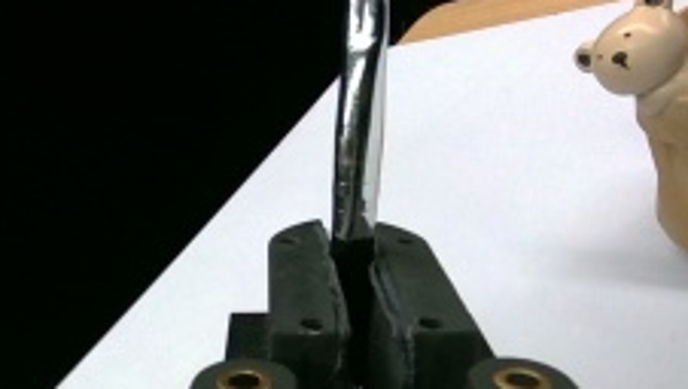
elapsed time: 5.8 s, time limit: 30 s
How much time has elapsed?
5.8 seconds have elapsed.

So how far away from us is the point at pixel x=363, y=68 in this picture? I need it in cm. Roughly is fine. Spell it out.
Nine centimetres

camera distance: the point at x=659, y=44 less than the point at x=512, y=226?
Yes

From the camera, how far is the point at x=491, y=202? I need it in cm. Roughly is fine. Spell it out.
Thirty-five centimetres

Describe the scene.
A dark gripper at the bottom of the view holds a shiny, silvery rod-like object upright. Behind it is a white surface with a cream animal-shaped figure on the right. The left side is black, and a strip of tan, wood-like surface shows at the top.

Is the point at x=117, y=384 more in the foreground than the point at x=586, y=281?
No

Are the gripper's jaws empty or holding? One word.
Holding

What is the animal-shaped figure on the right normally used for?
Most likely decoration.

